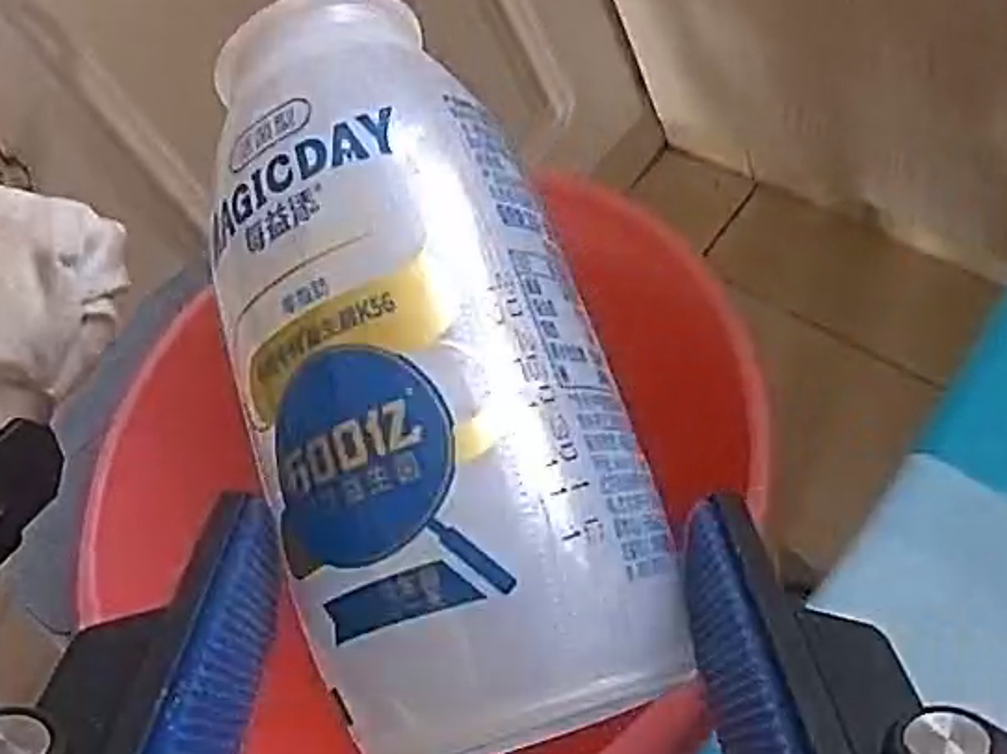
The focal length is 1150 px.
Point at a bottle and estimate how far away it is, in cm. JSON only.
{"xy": [441, 428], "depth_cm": 11.2}
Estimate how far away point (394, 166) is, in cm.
12.6
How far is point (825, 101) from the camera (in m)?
0.737
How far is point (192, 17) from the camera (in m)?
0.594
